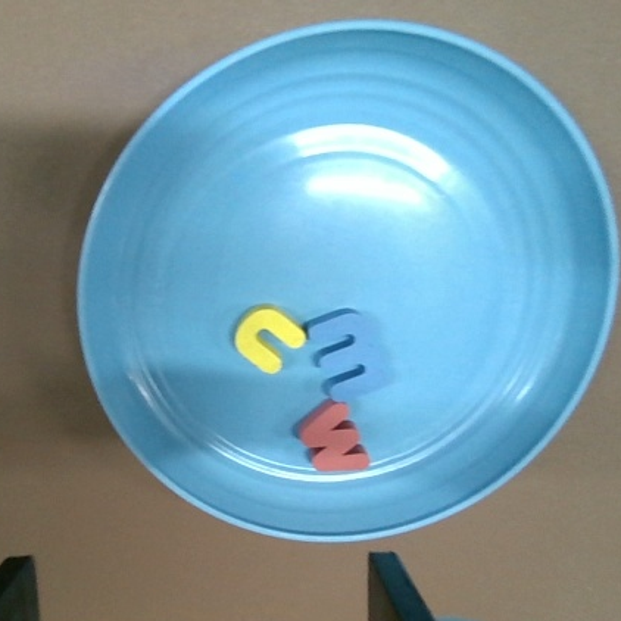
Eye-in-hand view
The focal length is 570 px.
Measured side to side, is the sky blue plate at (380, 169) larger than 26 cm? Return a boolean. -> false
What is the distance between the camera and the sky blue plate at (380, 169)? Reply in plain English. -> Estimated at 20.9 cm.
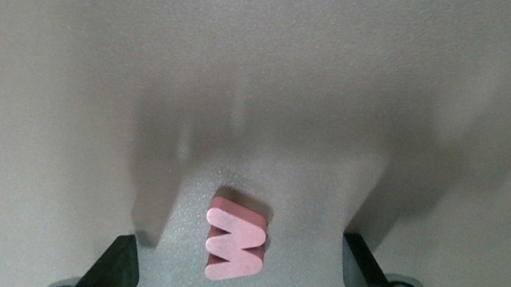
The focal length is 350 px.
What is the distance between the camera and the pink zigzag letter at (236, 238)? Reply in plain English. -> Estimated at 13.8 cm.
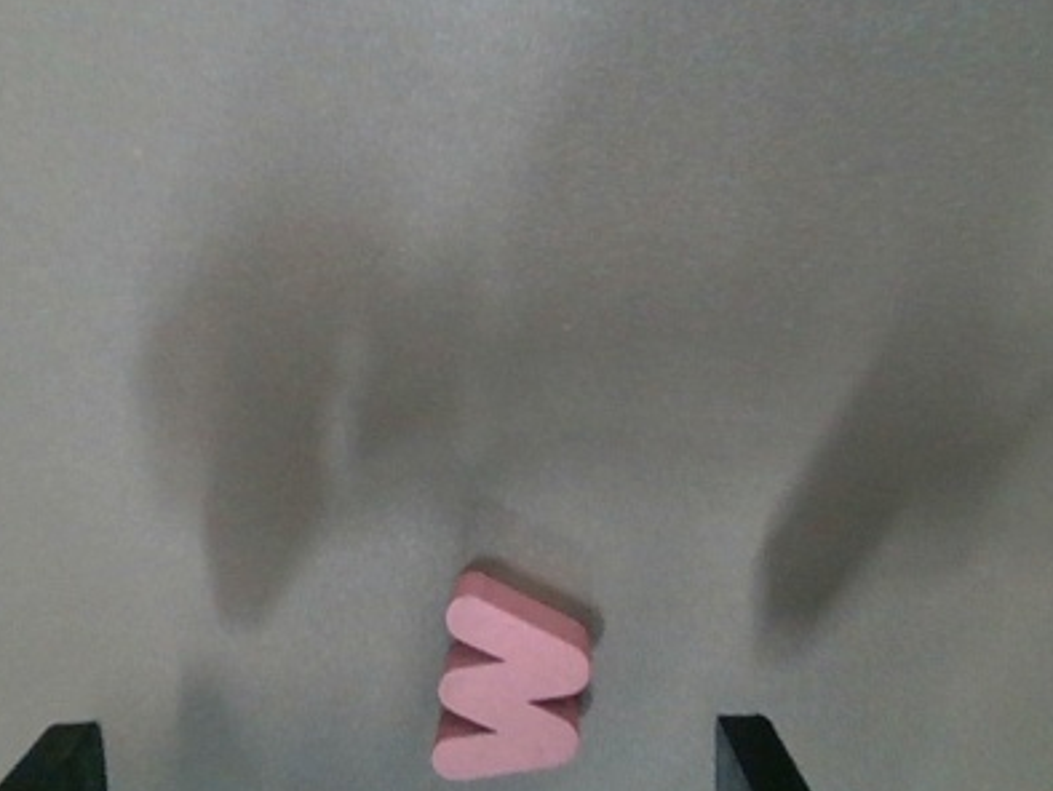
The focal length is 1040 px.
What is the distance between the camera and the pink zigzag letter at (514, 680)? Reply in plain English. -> Estimated at 16.7 cm.
